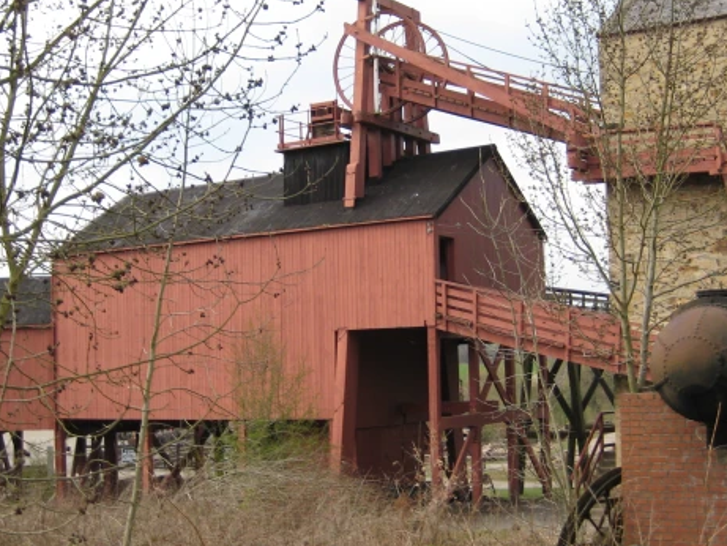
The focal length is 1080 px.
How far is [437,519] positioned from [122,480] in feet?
64.4

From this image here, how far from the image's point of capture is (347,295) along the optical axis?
22.5 metres

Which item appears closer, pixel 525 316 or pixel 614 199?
pixel 614 199

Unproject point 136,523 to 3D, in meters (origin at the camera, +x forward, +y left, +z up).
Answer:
(10.30, 2.17, -2.39)

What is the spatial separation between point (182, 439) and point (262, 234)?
14583 mm

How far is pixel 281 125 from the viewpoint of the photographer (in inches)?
1020

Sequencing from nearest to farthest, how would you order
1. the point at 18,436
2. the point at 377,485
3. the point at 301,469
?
the point at 18,436, the point at 301,469, the point at 377,485

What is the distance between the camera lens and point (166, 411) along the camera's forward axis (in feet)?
77.5

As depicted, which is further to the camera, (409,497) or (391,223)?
(391,223)

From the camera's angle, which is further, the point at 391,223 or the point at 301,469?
the point at 391,223

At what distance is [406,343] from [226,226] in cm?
502

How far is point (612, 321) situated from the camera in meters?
16.4

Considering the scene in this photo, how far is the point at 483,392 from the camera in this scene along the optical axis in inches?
997

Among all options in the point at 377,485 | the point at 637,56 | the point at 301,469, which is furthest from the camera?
the point at 377,485

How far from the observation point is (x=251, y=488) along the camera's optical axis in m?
15.3

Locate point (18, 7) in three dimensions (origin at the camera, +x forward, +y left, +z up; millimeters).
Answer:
(5496, 1760, 1354)

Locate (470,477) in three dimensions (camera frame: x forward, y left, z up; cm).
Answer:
(2329, -231, -440)

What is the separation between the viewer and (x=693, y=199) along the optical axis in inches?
706

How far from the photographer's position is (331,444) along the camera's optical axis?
72.6ft

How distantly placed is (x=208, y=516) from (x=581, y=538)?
4127mm

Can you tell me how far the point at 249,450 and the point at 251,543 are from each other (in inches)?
391

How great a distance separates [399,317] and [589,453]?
36.4 feet

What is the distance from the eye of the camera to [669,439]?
833cm
